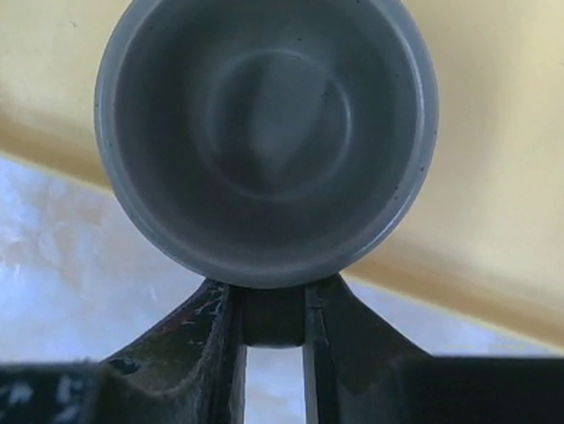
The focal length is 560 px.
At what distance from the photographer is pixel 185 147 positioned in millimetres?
135

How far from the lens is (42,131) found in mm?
177

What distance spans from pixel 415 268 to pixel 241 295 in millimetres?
77

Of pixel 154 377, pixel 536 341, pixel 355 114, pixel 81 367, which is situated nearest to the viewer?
pixel 81 367

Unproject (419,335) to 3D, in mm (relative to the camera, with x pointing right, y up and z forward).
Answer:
(45, -40, 183)

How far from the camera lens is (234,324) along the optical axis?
98mm

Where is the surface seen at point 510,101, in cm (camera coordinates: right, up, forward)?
(6.9, 3.4, 16.8)

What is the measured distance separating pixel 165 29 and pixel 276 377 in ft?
0.392

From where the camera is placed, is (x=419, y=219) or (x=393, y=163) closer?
(x=393, y=163)

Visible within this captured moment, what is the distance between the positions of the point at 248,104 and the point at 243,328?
0.066m

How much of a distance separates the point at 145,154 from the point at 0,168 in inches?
3.45

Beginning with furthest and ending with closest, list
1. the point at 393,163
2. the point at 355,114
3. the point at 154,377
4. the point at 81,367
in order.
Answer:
the point at 355,114 → the point at 393,163 → the point at 154,377 → the point at 81,367

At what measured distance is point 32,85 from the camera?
0.175 meters

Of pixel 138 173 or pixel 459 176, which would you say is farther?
pixel 459 176

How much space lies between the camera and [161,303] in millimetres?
186

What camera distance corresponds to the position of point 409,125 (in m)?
0.109

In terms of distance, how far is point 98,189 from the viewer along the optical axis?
0.583ft

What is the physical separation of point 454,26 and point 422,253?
7.0 cm

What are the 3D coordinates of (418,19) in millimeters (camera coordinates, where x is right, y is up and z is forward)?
(41, 58, 165)

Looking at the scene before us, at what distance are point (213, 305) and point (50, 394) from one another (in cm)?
7.4

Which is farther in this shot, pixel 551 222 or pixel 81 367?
pixel 551 222

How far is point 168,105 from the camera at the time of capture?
0.128m

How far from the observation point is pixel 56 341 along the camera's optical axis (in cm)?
19.0
